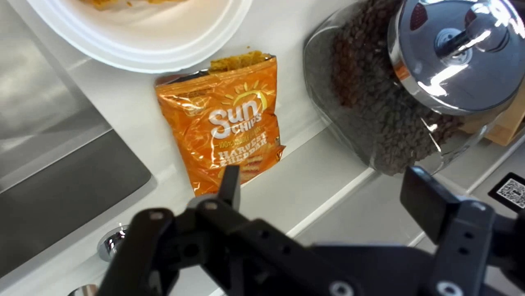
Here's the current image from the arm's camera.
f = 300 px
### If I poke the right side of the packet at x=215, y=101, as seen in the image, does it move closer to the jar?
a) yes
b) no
b

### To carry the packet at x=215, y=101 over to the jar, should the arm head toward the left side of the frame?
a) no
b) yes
a

